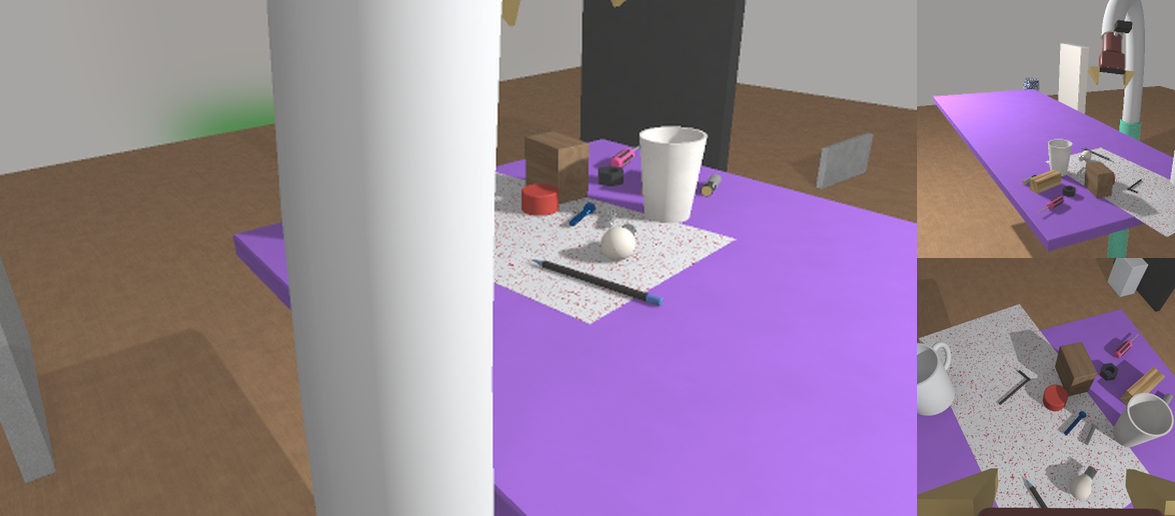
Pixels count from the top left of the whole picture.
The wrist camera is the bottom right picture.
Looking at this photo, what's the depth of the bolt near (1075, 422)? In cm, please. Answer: 44.0 centimeters.
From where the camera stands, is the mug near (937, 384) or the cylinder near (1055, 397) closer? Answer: The mug.
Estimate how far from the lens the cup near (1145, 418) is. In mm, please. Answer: 424 millimeters.
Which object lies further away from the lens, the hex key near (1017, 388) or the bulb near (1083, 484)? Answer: The hex key.
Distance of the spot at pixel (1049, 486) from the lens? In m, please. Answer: 0.390 meters.
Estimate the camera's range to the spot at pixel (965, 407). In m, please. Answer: 0.443 meters.
